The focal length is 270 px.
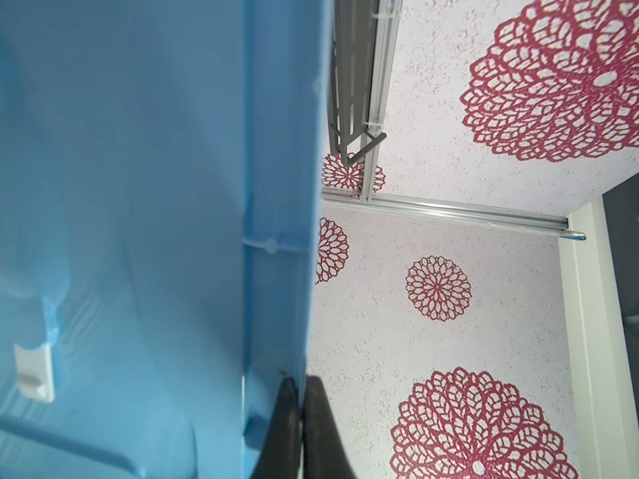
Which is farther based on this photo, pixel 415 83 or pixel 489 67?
pixel 415 83

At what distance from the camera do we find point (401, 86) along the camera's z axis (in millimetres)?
500

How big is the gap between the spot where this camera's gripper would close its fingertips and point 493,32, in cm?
51.6

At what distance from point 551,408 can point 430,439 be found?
11.23 inches

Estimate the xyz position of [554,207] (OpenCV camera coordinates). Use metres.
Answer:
(0.607, -0.078, 0.736)

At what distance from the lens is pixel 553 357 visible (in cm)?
69.3

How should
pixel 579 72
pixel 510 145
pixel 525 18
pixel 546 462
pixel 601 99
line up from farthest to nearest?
pixel 546 462 > pixel 510 145 > pixel 601 99 > pixel 579 72 > pixel 525 18

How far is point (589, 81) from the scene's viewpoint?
0.438 meters

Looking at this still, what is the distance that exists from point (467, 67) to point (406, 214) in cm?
44.1

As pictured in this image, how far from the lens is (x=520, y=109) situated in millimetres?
503

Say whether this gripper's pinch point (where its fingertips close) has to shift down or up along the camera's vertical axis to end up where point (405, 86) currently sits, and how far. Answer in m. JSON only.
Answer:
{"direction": "up", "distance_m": 0.313}

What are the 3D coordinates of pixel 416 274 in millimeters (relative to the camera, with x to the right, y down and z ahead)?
(274, 93, 789)

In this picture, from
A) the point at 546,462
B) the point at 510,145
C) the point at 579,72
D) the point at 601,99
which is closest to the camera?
the point at 579,72

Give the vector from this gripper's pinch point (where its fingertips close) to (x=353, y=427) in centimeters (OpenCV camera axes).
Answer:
(8.9, 39.5, 59.4)

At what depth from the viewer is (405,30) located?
0.413m

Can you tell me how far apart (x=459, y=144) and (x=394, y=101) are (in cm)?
18.2

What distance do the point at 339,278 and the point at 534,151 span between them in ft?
1.739

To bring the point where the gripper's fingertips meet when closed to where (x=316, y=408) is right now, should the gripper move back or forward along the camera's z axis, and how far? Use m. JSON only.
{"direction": "back", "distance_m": 0.021}

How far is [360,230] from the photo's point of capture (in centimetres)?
84.6

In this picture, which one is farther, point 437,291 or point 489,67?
point 437,291

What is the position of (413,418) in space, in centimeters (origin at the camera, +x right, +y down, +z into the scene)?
(22.9, 41.3, 68.0)

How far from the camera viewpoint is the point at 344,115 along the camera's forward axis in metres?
0.463

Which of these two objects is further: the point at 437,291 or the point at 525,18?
the point at 437,291

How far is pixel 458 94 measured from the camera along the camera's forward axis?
1.627ft

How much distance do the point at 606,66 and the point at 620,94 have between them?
0.214 ft

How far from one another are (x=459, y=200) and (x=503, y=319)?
317 millimetres

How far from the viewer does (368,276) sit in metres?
0.801
